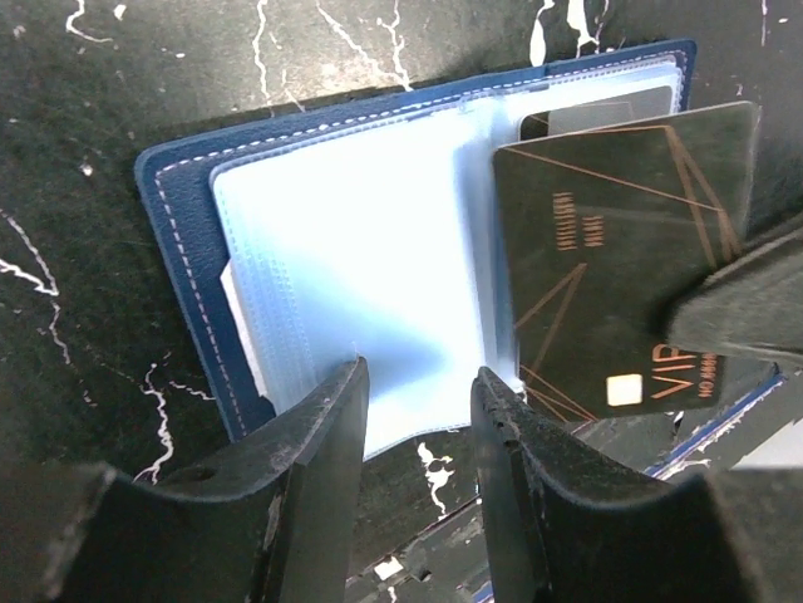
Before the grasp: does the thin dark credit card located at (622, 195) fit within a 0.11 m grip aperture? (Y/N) Y
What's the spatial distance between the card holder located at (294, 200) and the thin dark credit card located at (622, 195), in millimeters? Estimated: 71 mm.
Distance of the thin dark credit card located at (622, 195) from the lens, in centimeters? The depth is 11.8 cm.
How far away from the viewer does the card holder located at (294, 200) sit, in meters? Depth: 0.117 m.
